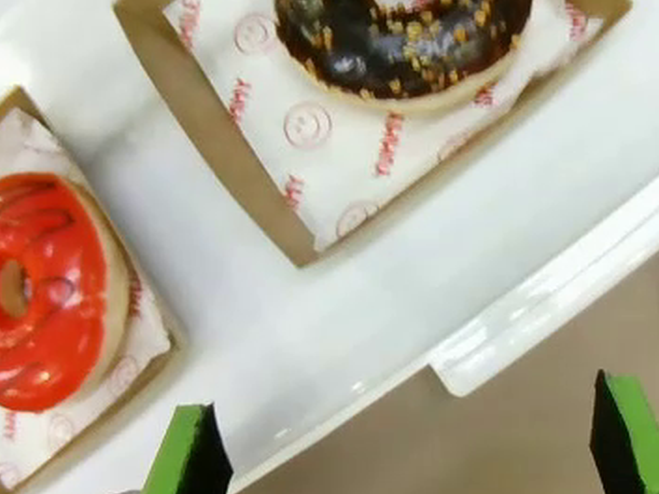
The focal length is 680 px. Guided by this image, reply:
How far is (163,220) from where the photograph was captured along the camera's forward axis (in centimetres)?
26.4

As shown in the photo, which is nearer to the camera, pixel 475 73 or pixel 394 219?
pixel 475 73

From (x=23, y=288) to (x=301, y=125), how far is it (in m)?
0.131

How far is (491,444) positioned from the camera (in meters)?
0.233

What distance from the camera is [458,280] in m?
0.232

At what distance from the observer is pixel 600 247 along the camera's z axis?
0.210 meters

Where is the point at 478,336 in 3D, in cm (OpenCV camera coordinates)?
(4.9, 3.0, 21.7)

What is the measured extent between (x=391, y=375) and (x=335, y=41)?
114 mm

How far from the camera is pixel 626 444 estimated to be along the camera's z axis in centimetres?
11.2

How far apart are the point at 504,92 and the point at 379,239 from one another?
68mm

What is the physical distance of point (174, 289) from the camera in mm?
260

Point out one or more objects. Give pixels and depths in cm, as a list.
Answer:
- white plastic tray (198, 286): 25.7 cm

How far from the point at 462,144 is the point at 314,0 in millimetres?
71

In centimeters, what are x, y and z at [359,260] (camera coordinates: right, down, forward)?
(1.1, 0.5, 24.2)

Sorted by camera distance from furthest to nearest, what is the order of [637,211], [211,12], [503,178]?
[211,12], [503,178], [637,211]

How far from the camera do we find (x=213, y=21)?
0.259m

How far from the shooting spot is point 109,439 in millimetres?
262

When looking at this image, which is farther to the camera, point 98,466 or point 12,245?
point 98,466
